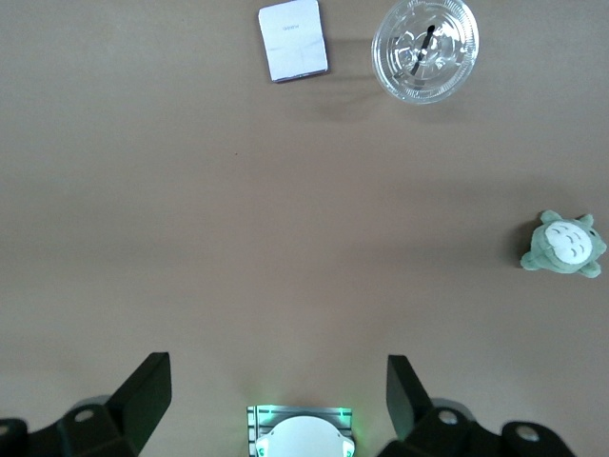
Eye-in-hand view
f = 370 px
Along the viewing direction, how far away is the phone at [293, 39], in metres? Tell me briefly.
Looks like 0.462 meters.
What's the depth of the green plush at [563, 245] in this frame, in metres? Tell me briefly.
About 0.498 meters from the camera.
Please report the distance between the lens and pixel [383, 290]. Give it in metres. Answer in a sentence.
Pixel [383, 290] sits about 0.591 meters away.
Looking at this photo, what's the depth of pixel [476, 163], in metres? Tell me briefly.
Depth: 0.520 meters.
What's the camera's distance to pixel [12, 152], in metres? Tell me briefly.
About 0.527 meters from the camera.
